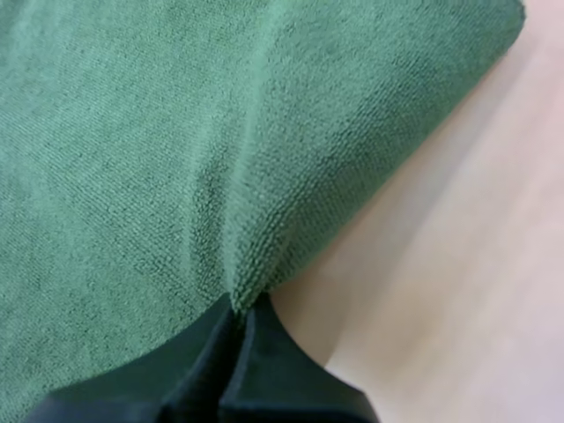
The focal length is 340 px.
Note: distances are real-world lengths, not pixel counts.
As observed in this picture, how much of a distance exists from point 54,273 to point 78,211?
0.114 feet

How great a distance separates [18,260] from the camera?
0.19 metres

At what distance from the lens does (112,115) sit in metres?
0.19

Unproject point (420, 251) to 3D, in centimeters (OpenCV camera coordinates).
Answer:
(5.9, 1.6, 14.9)

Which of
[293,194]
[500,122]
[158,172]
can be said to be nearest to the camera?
[293,194]

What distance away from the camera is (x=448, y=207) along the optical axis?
15.0 centimetres

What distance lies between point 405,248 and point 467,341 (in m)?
0.04

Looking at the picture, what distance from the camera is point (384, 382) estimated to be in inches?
5.67

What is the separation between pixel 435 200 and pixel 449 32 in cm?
6.7

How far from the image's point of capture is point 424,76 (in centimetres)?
12.5

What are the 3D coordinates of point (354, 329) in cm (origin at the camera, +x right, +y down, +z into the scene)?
(3.0, 5.1, 15.1)

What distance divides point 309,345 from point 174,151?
11.6 centimetres

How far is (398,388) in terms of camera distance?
0.14m

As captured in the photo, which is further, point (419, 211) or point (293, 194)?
point (419, 211)

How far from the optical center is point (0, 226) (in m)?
0.20

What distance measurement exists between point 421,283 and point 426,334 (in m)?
0.02

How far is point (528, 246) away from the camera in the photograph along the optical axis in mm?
138

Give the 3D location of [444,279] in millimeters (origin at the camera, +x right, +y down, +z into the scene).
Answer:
(68, 28, 145)

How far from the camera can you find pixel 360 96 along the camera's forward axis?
0.12 meters

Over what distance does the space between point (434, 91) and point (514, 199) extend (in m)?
0.06

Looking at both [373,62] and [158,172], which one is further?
[158,172]

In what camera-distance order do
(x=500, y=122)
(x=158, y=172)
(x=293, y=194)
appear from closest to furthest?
(x=293, y=194) → (x=500, y=122) → (x=158, y=172)
